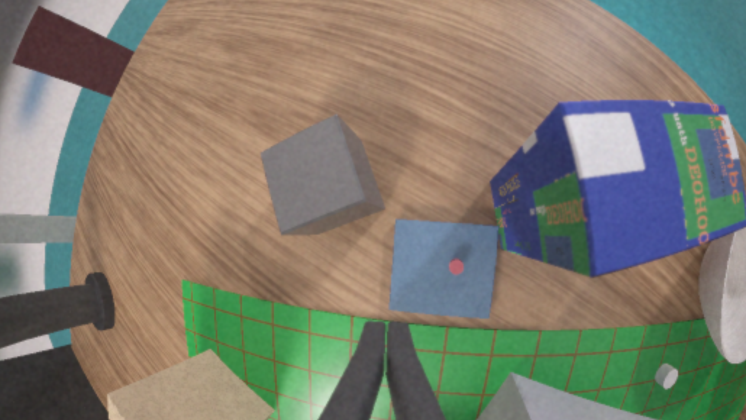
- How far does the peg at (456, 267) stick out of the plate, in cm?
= 1.0
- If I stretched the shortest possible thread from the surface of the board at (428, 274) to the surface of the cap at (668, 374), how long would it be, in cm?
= 17.7
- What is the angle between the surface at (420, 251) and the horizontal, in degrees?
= 0
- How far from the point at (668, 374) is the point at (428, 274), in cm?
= 22.6
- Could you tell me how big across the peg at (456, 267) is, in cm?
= 0.8
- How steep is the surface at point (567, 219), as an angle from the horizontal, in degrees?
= 90
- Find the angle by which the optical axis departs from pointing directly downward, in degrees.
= 15
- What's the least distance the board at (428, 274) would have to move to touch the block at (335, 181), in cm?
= 1.1
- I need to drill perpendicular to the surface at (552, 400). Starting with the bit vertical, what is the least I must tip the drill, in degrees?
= 90
